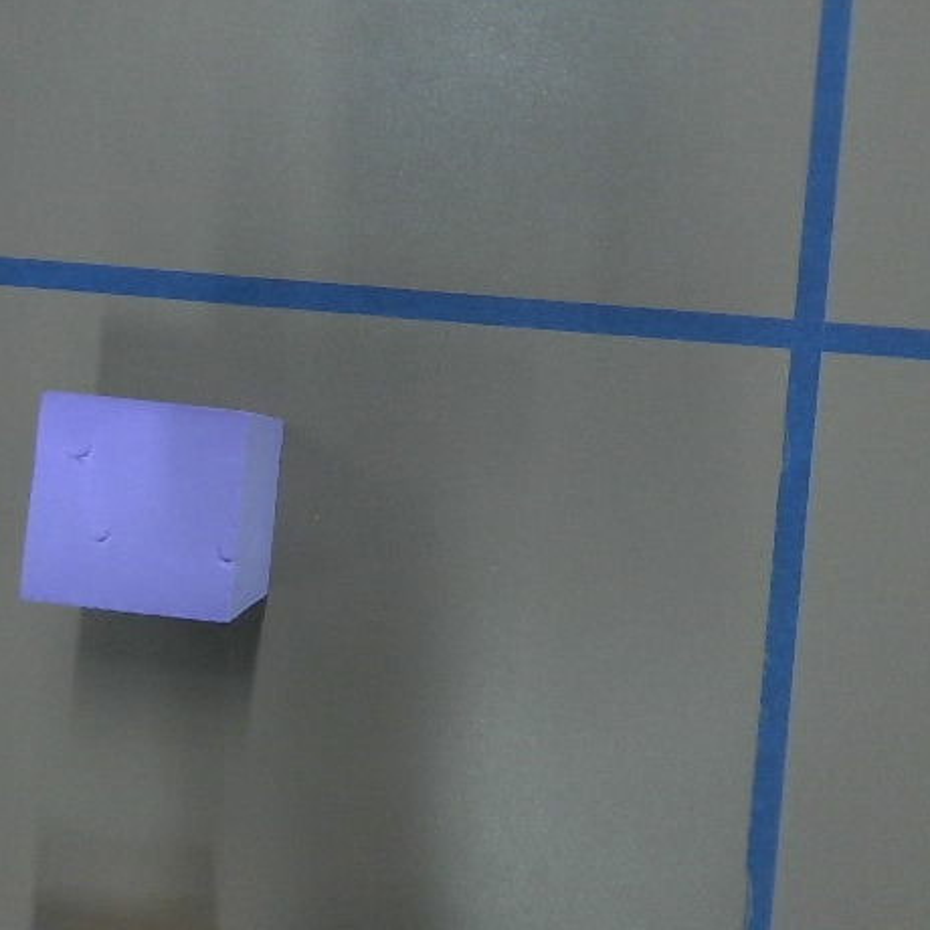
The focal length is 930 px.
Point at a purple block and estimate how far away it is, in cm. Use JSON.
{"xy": [150, 520], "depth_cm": 26.4}
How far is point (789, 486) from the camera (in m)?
0.313
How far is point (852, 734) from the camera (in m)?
0.311
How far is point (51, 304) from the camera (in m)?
0.328
